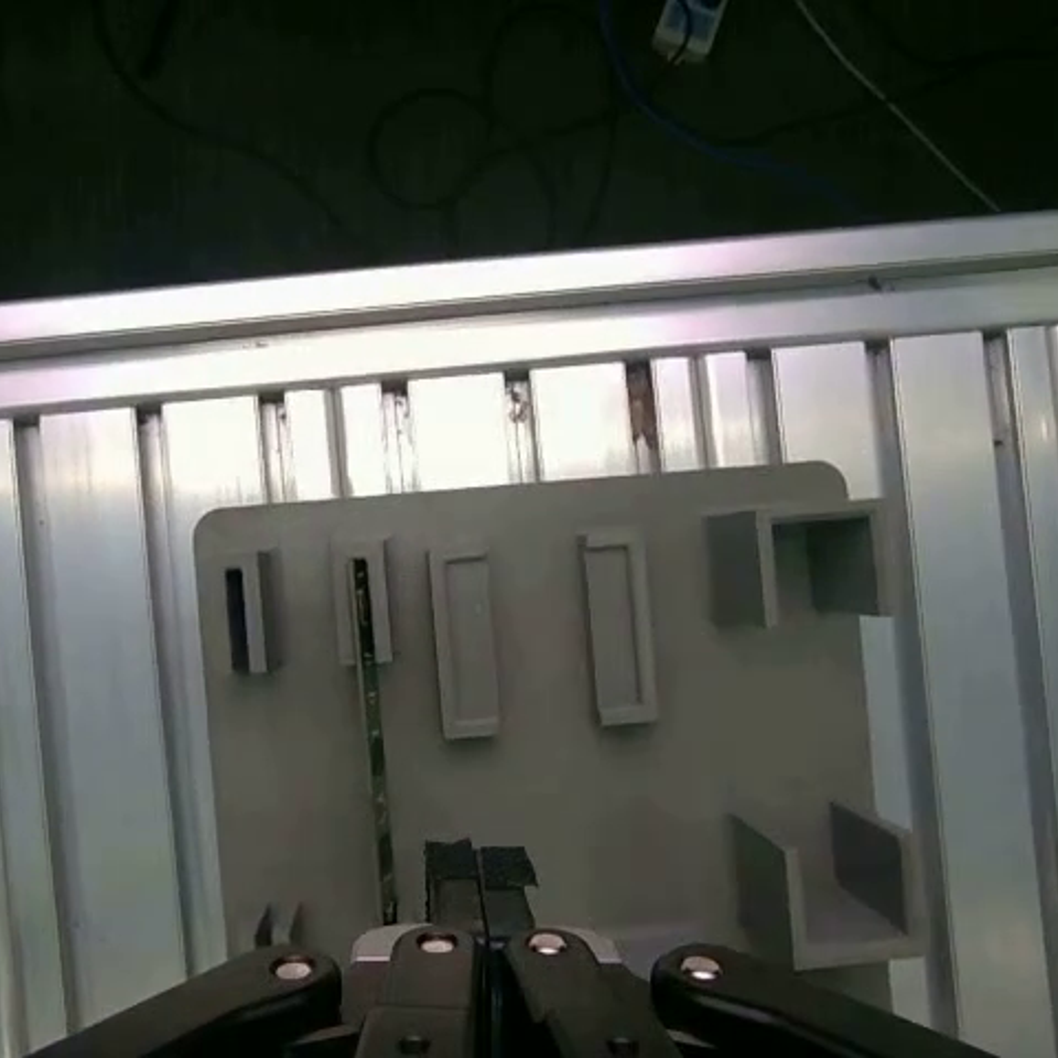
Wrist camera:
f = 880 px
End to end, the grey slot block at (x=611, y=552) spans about 5.9 cm.
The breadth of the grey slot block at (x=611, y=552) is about 1.9 cm.
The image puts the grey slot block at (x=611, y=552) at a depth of 26.5 cm.
